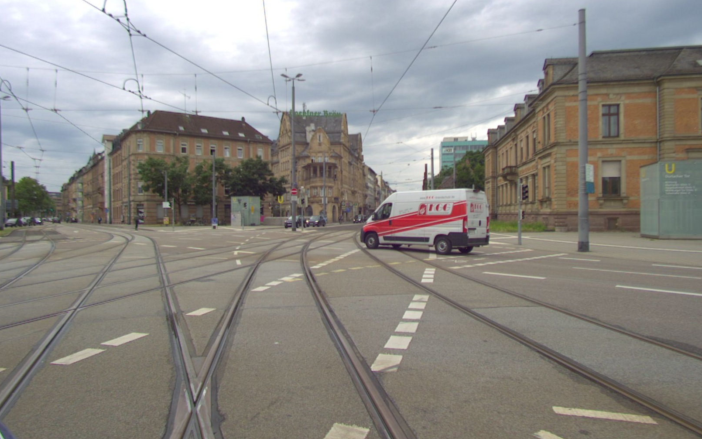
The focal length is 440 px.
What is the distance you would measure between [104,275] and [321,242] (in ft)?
38.2

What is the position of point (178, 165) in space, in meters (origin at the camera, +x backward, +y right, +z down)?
(-63.37, -25.46, -7.68)

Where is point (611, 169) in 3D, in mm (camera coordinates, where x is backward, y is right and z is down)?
(-32620, 19293, -3616)

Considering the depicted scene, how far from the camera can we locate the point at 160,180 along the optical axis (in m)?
65.9

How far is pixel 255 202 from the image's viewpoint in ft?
207

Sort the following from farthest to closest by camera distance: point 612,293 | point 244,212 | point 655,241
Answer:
point 244,212, point 655,241, point 612,293

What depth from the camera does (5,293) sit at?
8.18 m

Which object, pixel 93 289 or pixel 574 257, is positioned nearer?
pixel 93 289

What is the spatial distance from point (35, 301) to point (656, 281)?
12461 mm

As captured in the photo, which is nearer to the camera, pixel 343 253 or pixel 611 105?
pixel 343 253

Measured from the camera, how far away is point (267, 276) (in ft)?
33.5

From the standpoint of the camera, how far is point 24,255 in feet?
52.2

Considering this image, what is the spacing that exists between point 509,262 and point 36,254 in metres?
17.1

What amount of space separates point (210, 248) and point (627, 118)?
30.8 meters

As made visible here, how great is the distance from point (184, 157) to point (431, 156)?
145ft

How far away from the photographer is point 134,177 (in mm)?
71707

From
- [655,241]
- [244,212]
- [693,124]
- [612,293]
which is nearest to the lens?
[612,293]

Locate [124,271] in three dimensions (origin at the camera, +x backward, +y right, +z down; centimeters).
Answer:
(-1103, -581, 129)

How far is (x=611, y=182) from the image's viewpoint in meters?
32.7

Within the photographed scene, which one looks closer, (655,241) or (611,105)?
(655,241)

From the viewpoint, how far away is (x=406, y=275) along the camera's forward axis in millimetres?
10249

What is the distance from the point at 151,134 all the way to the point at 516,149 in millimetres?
56962

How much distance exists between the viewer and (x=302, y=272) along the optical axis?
10895mm
